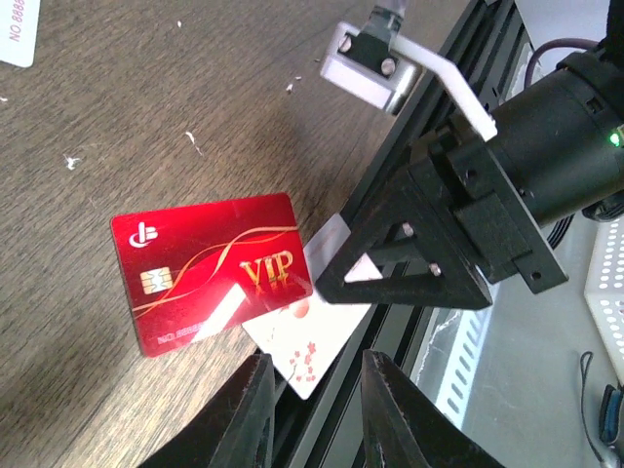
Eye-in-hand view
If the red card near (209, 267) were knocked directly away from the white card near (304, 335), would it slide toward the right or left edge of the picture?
left

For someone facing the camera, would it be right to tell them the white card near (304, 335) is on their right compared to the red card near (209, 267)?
no

